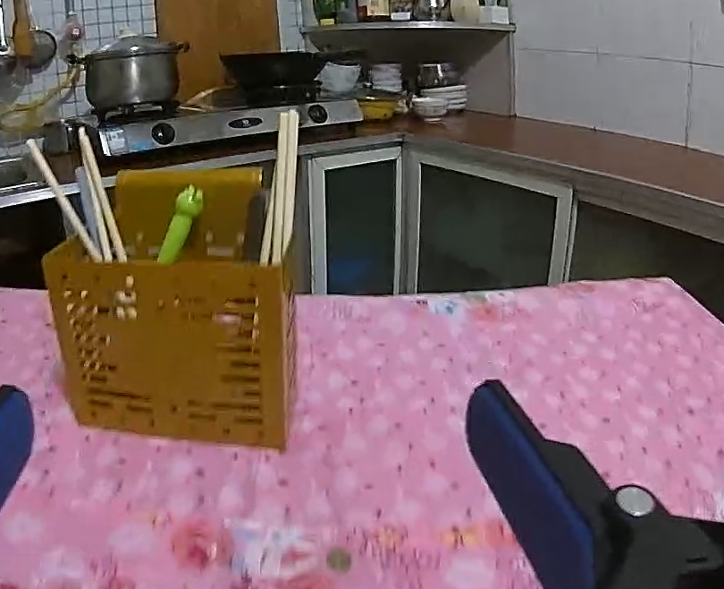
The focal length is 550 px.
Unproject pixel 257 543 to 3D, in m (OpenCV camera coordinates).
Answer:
(-0.050, 0.136, 0.274)

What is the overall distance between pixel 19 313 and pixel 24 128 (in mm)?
1134

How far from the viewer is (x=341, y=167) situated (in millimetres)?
1393

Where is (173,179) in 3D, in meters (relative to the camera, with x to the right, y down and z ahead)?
(-0.127, -0.078, 0.353)

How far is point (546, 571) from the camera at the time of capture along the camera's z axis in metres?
0.08

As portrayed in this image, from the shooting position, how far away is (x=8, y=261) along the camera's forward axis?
1025 mm

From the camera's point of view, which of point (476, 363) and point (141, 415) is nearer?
point (141, 415)

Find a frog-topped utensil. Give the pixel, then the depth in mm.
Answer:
(179, 226), 343 mm

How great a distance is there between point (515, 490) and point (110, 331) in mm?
287

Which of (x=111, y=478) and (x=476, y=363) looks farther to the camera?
(x=476, y=363)

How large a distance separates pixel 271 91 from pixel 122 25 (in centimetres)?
53.6

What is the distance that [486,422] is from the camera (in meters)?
0.11

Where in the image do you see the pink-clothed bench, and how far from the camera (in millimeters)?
[559, 410], 387 millimeters

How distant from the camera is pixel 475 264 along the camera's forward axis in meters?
1.44

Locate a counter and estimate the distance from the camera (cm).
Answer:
(648,168), 108.4 cm

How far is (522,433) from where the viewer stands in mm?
96

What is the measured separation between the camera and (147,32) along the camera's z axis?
4.801 feet

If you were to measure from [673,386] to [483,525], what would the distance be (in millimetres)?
227

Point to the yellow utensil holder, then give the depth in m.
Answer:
(179, 356), 0.322 m

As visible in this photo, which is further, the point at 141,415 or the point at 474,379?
the point at 474,379

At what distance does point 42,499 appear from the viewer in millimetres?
278
